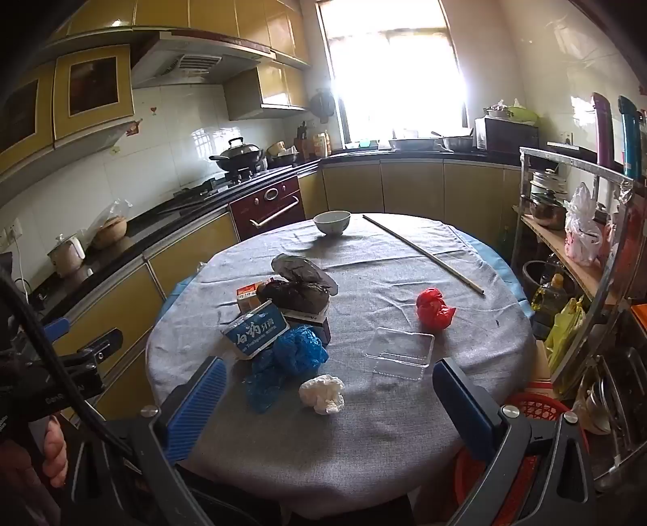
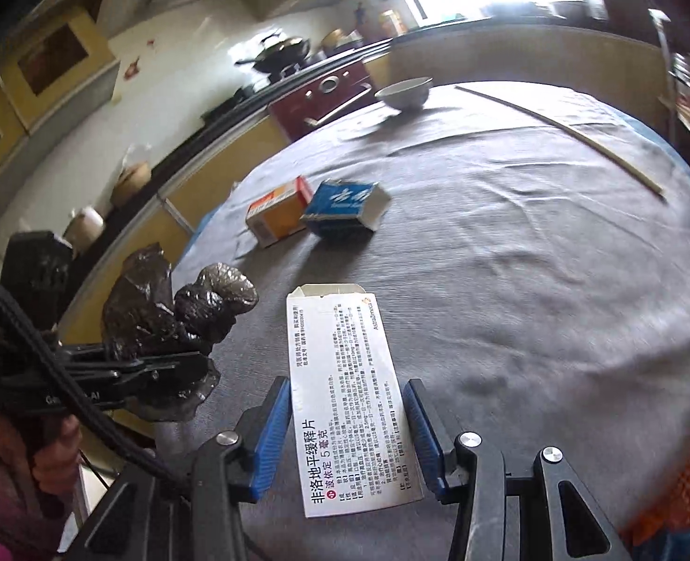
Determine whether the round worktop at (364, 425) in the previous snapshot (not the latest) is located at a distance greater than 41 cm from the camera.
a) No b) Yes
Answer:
a) No
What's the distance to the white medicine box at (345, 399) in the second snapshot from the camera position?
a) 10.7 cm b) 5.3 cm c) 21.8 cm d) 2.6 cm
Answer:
a) 10.7 cm
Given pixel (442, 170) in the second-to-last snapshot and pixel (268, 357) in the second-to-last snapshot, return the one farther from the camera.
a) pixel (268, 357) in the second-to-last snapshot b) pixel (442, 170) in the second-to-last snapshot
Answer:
b) pixel (442, 170) in the second-to-last snapshot
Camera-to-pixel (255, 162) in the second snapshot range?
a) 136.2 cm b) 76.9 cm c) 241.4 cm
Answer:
b) 76.9 cm
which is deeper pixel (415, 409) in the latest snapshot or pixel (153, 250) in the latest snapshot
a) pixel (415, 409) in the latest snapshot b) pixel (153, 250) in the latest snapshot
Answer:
b) pixel (153, 250) in the latest snapshot
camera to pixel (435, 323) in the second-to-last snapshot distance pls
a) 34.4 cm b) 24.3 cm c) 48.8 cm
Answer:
a) 34.4 cm
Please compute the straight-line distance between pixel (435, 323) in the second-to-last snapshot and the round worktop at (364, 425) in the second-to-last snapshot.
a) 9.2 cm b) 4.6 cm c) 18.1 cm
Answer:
c) 18.1 cm
